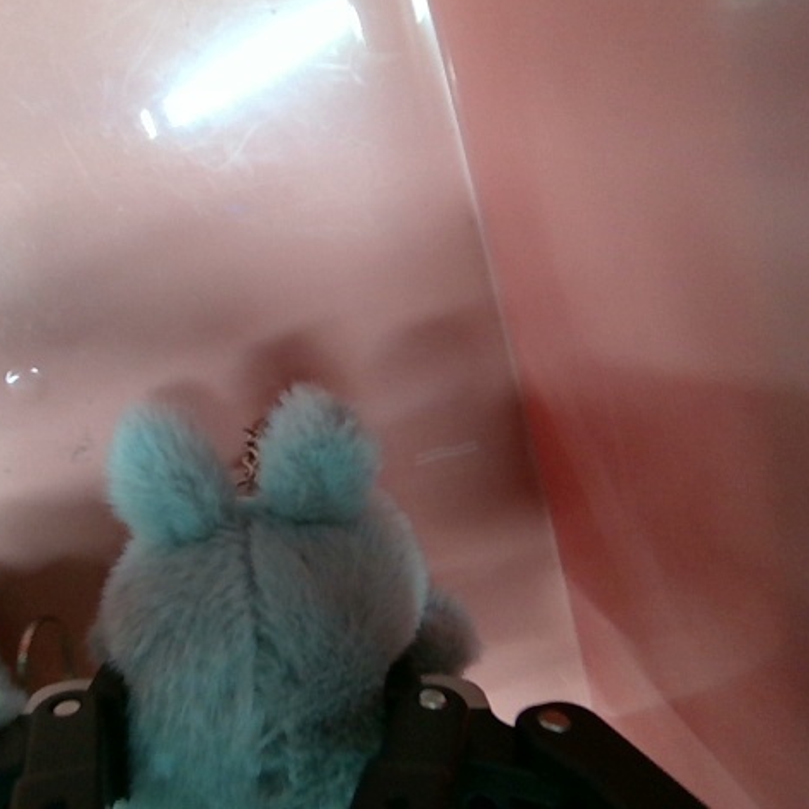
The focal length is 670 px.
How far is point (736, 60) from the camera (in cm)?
7.2
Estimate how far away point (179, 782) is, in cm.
10.5
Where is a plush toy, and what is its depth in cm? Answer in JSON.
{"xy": [261, 612], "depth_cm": 11.4}
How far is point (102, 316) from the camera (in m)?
0.15
